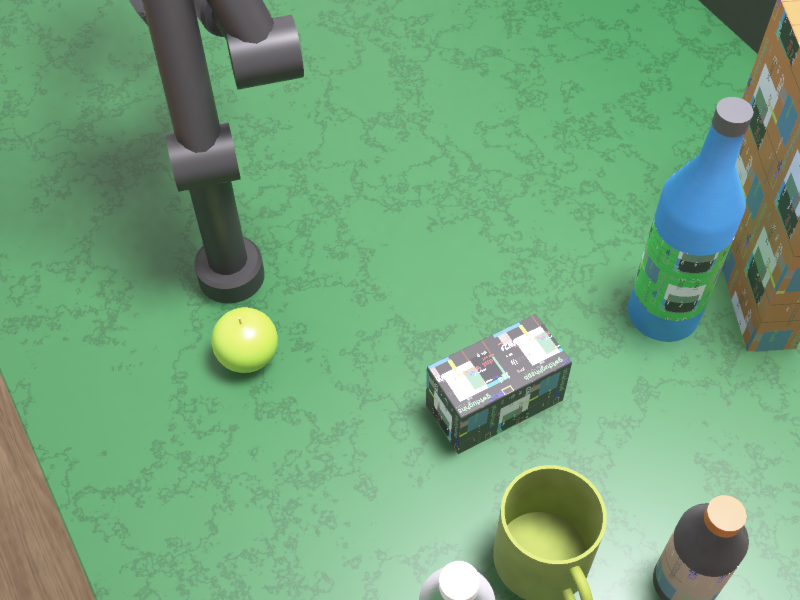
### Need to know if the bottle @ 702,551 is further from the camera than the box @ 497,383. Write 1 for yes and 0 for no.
0

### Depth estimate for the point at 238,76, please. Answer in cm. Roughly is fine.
92

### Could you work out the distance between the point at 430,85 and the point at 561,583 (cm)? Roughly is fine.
66

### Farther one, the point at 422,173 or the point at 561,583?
point at 422,173

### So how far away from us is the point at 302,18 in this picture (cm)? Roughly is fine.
140

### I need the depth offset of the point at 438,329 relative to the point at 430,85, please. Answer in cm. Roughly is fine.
-20

